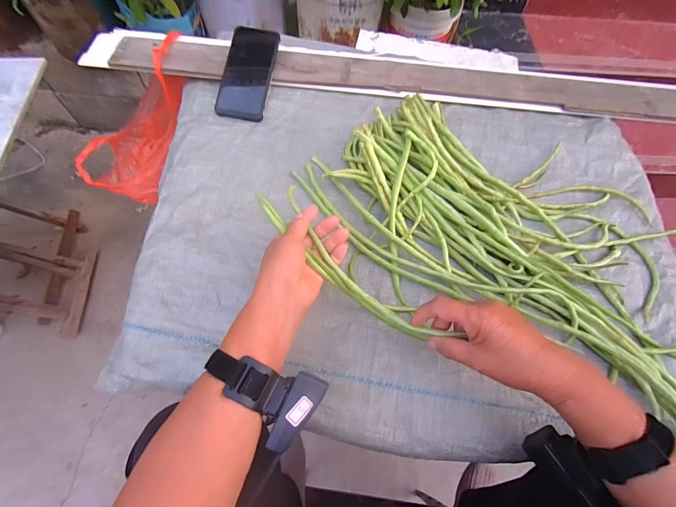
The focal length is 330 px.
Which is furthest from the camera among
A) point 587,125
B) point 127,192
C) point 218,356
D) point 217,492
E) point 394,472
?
point 394,472

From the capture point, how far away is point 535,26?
1189 millimetres

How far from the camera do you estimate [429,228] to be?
47.6 centimetres

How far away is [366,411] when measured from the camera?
15.27 inches

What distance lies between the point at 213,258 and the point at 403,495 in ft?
3.113

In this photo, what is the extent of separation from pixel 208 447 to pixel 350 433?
0.575 feet

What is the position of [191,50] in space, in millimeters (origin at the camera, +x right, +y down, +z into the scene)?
(-255, -353, 588)

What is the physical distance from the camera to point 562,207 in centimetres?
51.0

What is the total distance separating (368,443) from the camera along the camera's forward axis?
379mm

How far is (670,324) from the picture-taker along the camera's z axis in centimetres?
45.1

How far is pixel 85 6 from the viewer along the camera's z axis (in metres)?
1.027

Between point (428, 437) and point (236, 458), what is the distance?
0.723 ft

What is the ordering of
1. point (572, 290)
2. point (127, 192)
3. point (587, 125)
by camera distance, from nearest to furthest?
1. point (572, 290)
2. point (587, 125)
3. point (127, 192)

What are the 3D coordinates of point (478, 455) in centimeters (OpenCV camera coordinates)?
(15.9, 22.9, 37.4)

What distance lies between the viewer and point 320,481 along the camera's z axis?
94.7 centimetres

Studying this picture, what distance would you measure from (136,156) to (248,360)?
0.669m

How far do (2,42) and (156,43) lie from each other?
102.2 cm

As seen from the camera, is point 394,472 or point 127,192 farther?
point 394,472

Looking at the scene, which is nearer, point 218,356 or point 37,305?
point 218,356

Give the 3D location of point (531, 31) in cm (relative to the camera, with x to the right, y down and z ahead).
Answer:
(69.2, -79.1, 117.9)

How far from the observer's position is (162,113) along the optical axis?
0.741 meters

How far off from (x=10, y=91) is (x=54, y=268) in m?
0.535
